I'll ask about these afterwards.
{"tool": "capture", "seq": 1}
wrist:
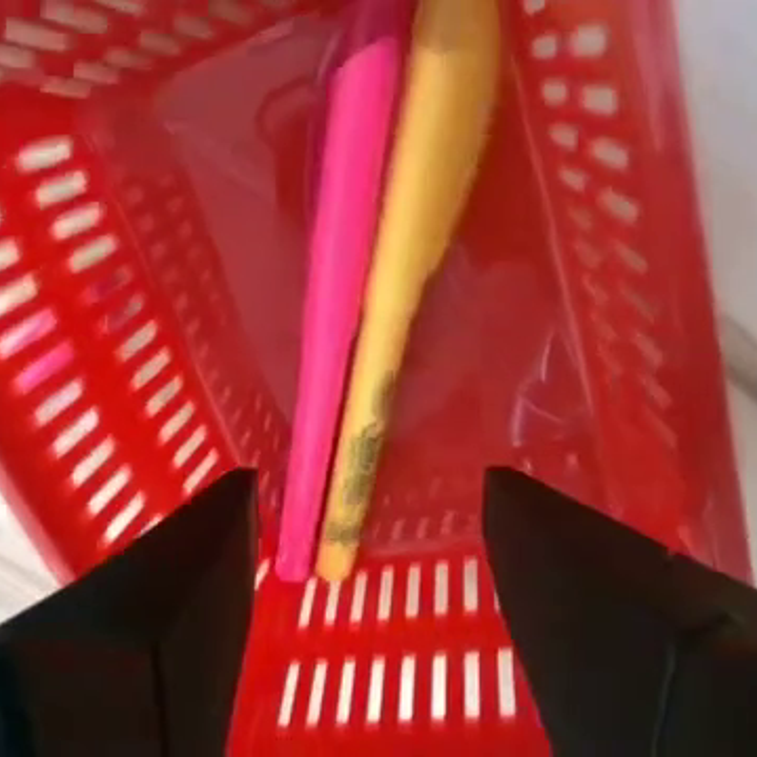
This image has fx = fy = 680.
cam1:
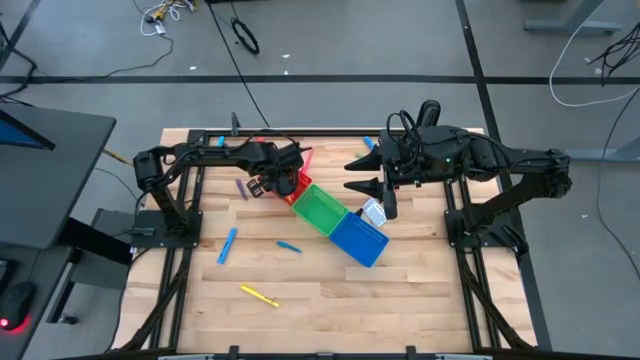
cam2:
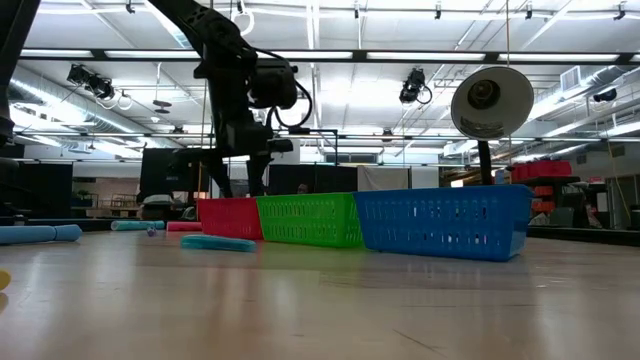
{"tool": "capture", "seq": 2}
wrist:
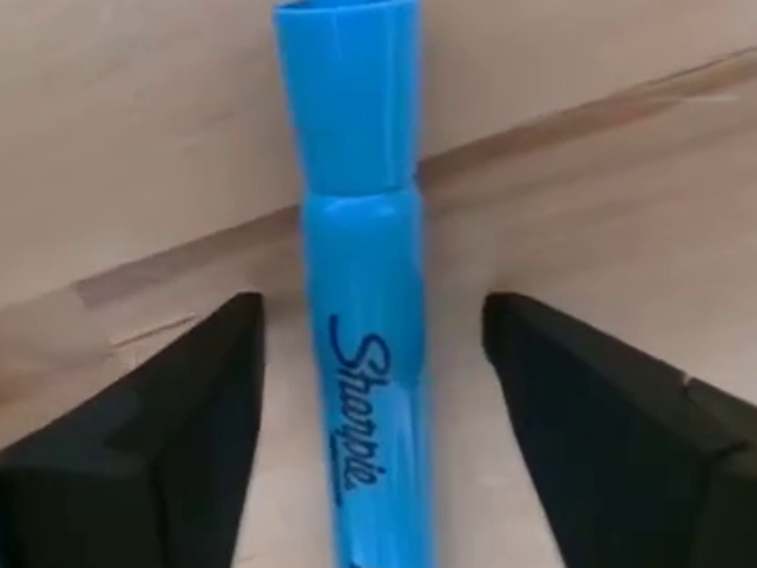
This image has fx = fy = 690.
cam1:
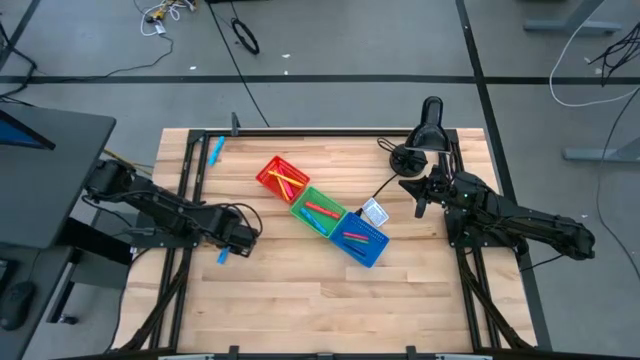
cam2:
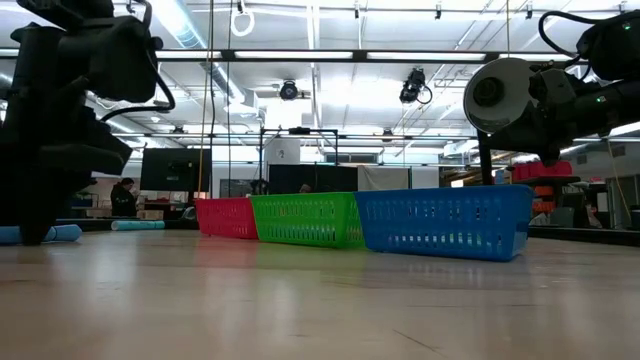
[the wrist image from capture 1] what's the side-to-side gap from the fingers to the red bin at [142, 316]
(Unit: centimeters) It's 4.8 centimetres left.
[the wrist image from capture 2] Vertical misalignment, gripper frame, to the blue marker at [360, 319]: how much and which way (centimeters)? Should be 1.0 centimetres up.
